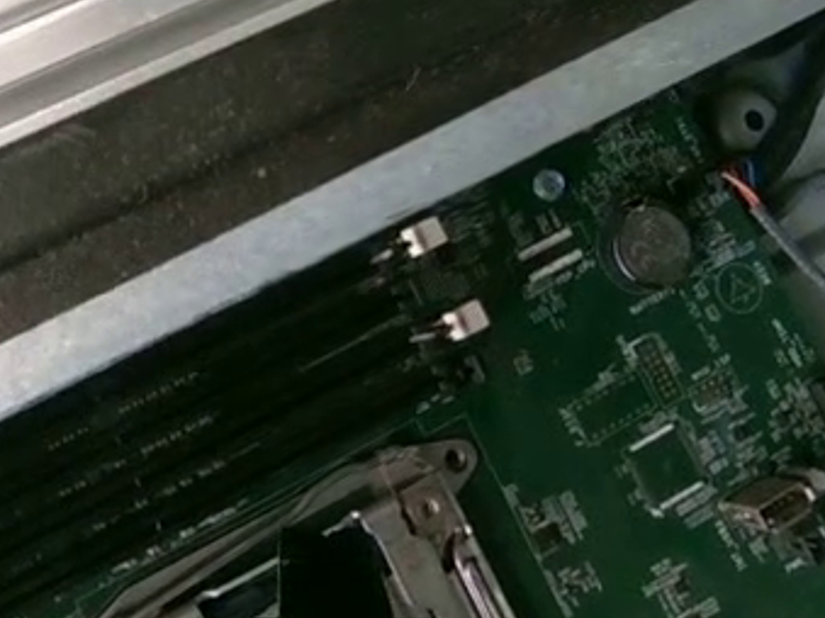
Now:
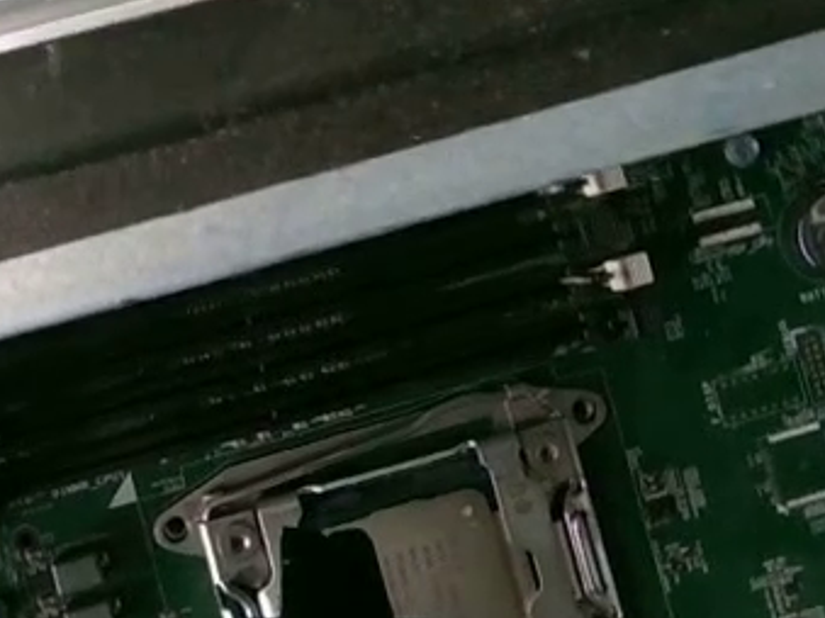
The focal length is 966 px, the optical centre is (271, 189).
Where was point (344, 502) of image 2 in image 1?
[242, 602]
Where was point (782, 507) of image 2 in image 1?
[656, 510]
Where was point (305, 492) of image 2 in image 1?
[203, 599]
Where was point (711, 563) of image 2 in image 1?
[604, 580]
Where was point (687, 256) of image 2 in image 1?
[521, 293]
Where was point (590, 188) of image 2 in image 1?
[414, 248]
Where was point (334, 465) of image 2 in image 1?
[227, 566]
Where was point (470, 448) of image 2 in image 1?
[355, 520]
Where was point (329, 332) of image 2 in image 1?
[199, 434]
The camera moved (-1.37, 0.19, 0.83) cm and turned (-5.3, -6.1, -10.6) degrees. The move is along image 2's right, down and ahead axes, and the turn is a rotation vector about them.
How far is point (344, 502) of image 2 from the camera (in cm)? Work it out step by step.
In image 1: (242, 602)
Lens distortion: small
With the camera's turn undone = (242, 602) rotated by (5.3, 6.1, 10.6) degrees = (279, 497)
Parallax in x = 279 − 344 = -65 px
Pixels from centre = 279 − 271 = 8 px
Depth = (focal length × move right − pixels from centre × move ahead) ÷ parallax = (966 × (-1.37) − 8 × 0.83) ÷ (-65) = (-1323.42 − 6.64) ÷ (-65) = -1330.06 ÷ (-65) = 20.5 cm
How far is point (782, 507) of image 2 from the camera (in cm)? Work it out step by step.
In image 1: (656, 510)
Lens distortion: small
With the camera's turn undone = (656, 510) rotated by (5.3, 6.1, 10.6) degrees = (707, 501)
Parallax in x = 707 − 782 = -75 px
Pixels from centre = 707 − 271 = 436 px
Depth = (focal length × move right − pixels from centre × move ahead) ÷ parallax = (966 × (-1.37) − 436 × 0.83) ÷ (-75) = (-1323.42 − 361.88) ÷ (-75) = -1685.3 ÷ (-75) = 22.5 cm
